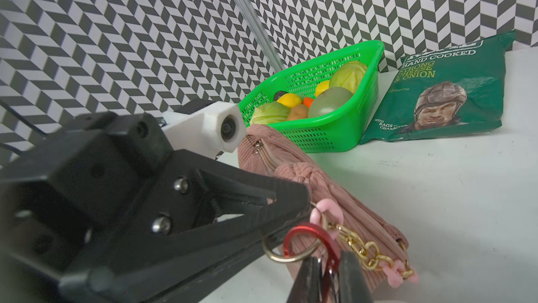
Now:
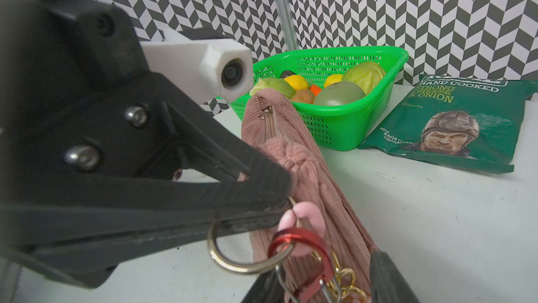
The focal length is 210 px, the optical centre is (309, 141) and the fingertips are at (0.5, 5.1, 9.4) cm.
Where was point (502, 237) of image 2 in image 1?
[506, 187]
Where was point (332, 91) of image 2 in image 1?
[322, 100]
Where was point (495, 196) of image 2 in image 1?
[493, 152]
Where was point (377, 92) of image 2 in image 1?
[362, 88]
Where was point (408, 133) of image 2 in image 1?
[401, 117]
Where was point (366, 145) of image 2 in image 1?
[366, 139]
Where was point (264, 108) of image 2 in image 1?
[255, 143]
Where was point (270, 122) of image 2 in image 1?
[264, 154]
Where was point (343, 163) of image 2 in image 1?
[349, 162]
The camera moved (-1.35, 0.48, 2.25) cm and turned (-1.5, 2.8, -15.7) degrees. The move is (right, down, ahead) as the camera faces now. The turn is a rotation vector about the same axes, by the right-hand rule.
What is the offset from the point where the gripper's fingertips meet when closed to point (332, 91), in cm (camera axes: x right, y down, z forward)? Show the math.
Same point in image 1: (322, 100)
Lens distortion: small
Corrected for the turn = (322, 100) rotated by (1.5, -2.8, 15.7) degrees = (323, 98)
Parallax in x = 323 - 332 = -9 px, too small to triangulate
Estimated depth ≈ 32.7 cm
Right of the camera ≈ 3.6 cm
Down from the camera ≈ -7.3 cm
From the fingertips = (right, down, depth) - fingertips = (3.6, -7.3, 32.7) - (0.5, 5.1, 9.4) = (3.1, -12.4, 23.3) cm
Between the fingers? no
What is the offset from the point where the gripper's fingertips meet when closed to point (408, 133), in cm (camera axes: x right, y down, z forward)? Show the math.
Same point in image 1: (401, 117)
Lens distortion: small
Corrected for the turn = (401, 117) rotated by (1.5, -2.8, 15.7) degrees = (393, 136)
Parallax in x = 393 - 408 = -15 px
Pixels from centre = 393 - 309 = 84 px
Depth = (focal length * move right - pixels from centre * move ahead) / parallax = (210 * (-1.35) - 84 * 2.25) / (-15) = (-283.5 - 189) / (-15) = -472.5 / (-15) = 31.5 cm
Right of the camera ≈ 14.7 cm
Down from the camera ≈ -1.0 cm
From the fingertips = (right, down, depth) - fingertips = (14.7, -1.0, 31.5) - (0.5, 5.1, 9.4) = (14.2, -6.1, 22.1) cm
Between the fingers? no
